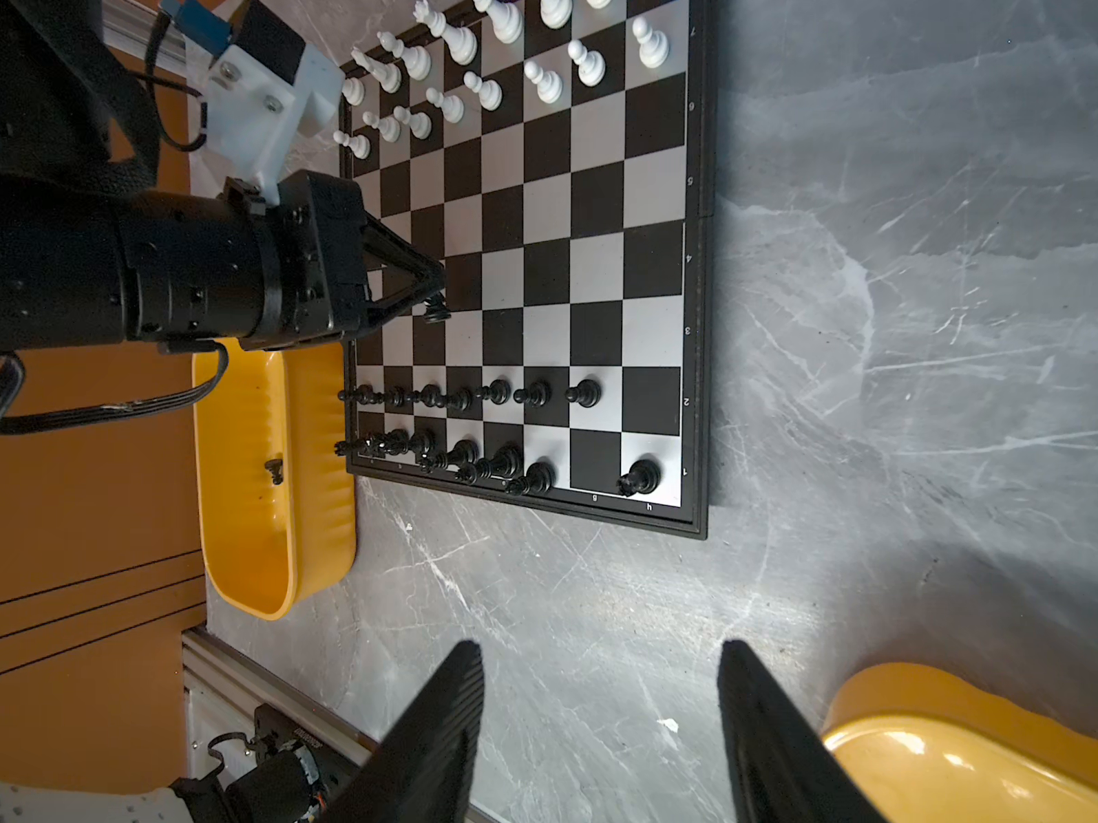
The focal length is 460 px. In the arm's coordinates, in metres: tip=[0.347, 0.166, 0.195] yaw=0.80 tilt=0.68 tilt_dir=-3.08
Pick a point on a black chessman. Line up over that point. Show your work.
Black chessman: at (584, 393)
Going straight down, the gripper lands at: (764, 490)
Error right in the image: about -0.095 m
Error up in the image: about 0.048 m
Image right, in the arm's axes = (cos(yaw), sin(yaw)) = (cos(0.80), sin(0.80)) = (0.697, 0.717)
Image up, in the arm's axes = (-sin(yaw), cos(yaw)) = (-0.717, 0.697)
Move = error right * image right + error up * image up = -0.095 * (0.697, 0.717) + 0.048 * (-0.717, 0.697) = (-0.101, -0.035) m
Goal = tip + move = (0.347, 0.166) + (-0.101, -0.035) = (0.246, 0.131) m
Distance to move = sqrt((-0.101)^2 + (-0.035)^2) = 0.107 m
Lined up before moving (within 0.02 m)? 0.107 >= 0.02, so no
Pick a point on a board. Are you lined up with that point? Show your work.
Board: at (557, 199)
Going straight down, the gripper lands at: (764, 490)
Error right in the image: about -0.119 m
Error up in the image: about 0.159 m
Image right, in the arm's axes = (cos(yaw), sin(yaw)) = (cos(0.80), sin(0.80)) = (0.697, 0.717)
Image up, in the arm's axes = (-sin(yaw), cos(yaw)) = (-0.717, 0.697)
Move = error right * image right + error up * image up = -0.119 * (0.697, 0.717) + 0.159 * (-0.717, 0.697) = (-0.197, 0.025) m
Goal = tip + move = (0.347, 0.166) + (-0.197, 0.025) = (0.150, 0.191) m
Distance to move = sqrt((-0.197)^2 + 0.025^2) = 0.199 m
Lined up (within 0.02 m)? 0.199 >= 0.02, so no
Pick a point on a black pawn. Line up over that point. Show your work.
Black pawn: at (534, 397)
Going straight down, the gripper lands at: (764, 490)
Error right in the image: about -0.132 m
Error up in the image: about 0.046 m
Image right, in the arm's axes = (cos(yaw), sin(yaw)) = (cos(0.80), sin(0.80)) = (0.697, 0.717)
Image up, in the arm's axes = (-sin(yaw), cos(yaw)) = (-0.717, 0.697)
Move = error right * image right + error up * image up = -0.132 * (0.697, 0.717) + 0.046 * (-0.717, 0.697) = (-0.125, -0.063) m
Goal = tip + move = (0.347, 0.166) + (-0.125, -0.063) = (0.222, 0.103) m
Distance to move = sqrt((-0.125)^2 + (-0.063)^2) = 0.140 m
Lined up before moving (within 0.02 m)? 0.140 >= 0.02, so no
